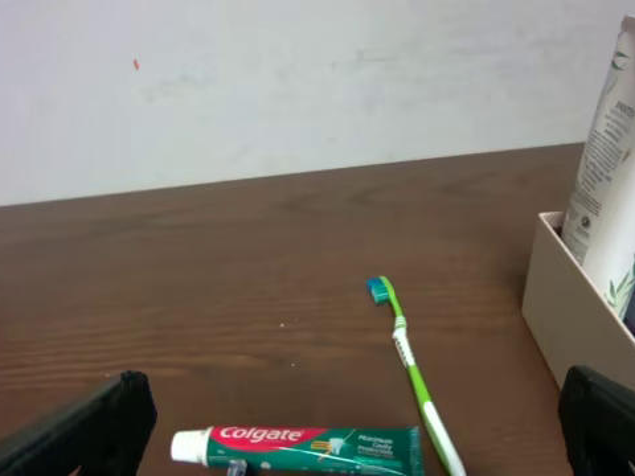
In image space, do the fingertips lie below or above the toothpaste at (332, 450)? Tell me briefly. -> The fingertips appear above the toothpaste at (332, 450) in the image.
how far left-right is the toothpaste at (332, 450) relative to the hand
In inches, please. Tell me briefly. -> It comes to 0.3 inches to the left.
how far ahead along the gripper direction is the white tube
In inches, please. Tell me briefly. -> Around 5.8 inches to go.
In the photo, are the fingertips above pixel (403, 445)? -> Yes.
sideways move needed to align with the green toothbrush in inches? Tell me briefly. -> That's 1.1 inches to the right.
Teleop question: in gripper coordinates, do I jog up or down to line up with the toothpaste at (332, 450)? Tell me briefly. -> Move the gripper down.
